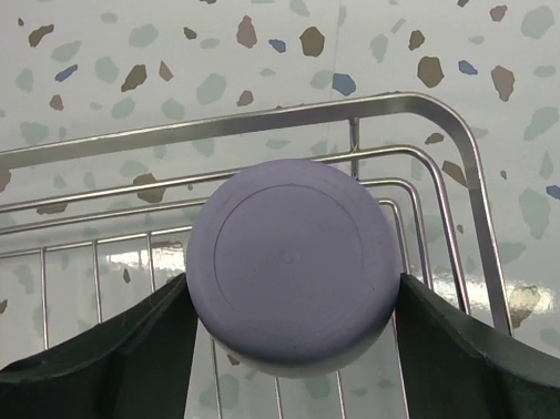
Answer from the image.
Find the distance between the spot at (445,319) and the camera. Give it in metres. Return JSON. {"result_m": 0.097}
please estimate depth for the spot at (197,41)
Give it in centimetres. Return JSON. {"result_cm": 27.4}
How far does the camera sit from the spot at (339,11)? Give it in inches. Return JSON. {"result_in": 10.4}
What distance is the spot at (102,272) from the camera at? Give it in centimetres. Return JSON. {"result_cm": 25.9}
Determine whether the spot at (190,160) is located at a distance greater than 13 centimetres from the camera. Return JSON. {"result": true}
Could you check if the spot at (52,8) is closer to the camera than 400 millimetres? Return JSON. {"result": true}
